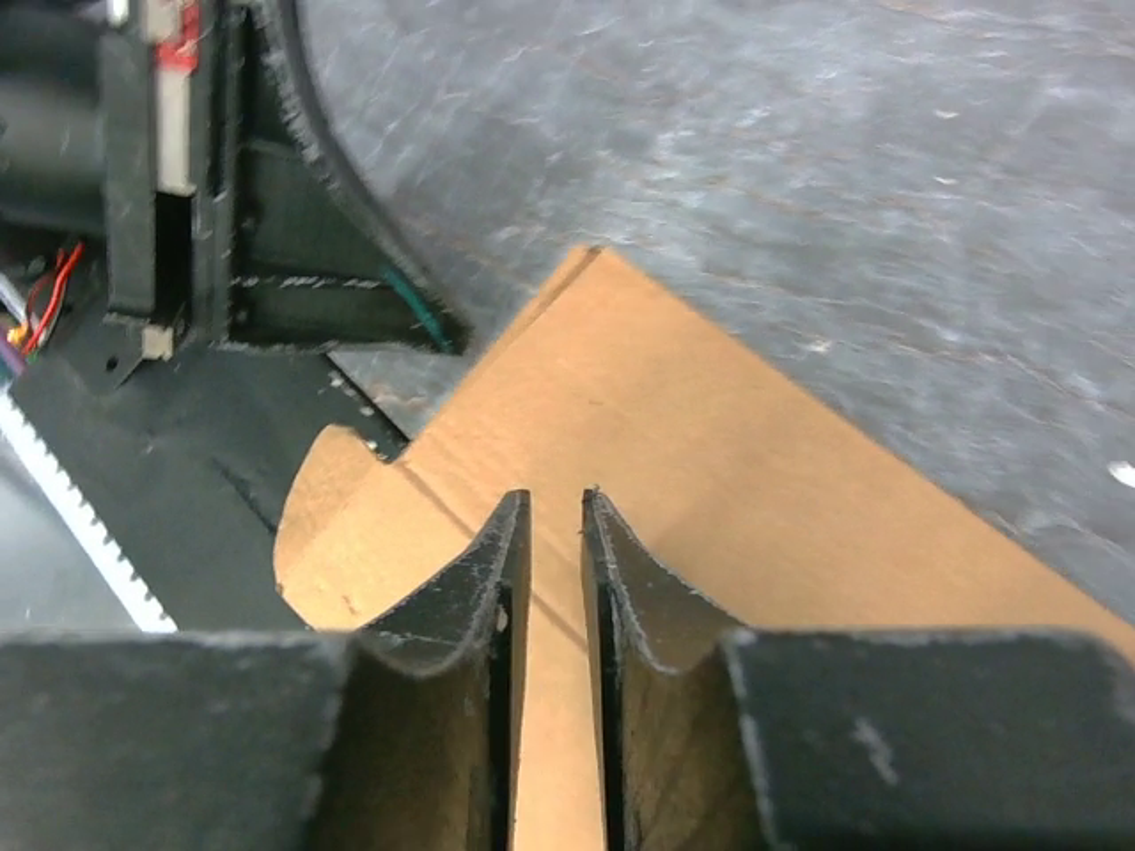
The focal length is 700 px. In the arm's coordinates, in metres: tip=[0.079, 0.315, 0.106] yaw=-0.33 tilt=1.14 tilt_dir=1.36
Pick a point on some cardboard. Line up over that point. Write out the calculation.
Cardboard: pixel (612, 389)
Going straight down, the gripper lands at: (624, 544)
Gap right in the image ≈ 0.007 m
Gap up in the image ≈ 0.039 m
Image right, in the arm's axes = (cos(yaw), sin(yaw)) = (cos(-0.33), sin(-0.33)) = (0.946, -0.324)
Image up, in the arm's axes = (-sin(yaw), cos(yaw)) = (0.324, 0.946)
Move = gap right * image right + gap up * image up = 0.007 * (0.946, -0.324) + 0.039 * (0.324, 0.946) = (0.019, 0.035) m
Target = tip + move = (0.079, 0.315) + (0.019, 0.035) = (0.098, 0.350) m
Length of the move = sqrt(0.019^2 + 0.035^2) = 0.040 m
Lined up to begin with (within 0.02 m)? 0.040 >= 0.02, so no
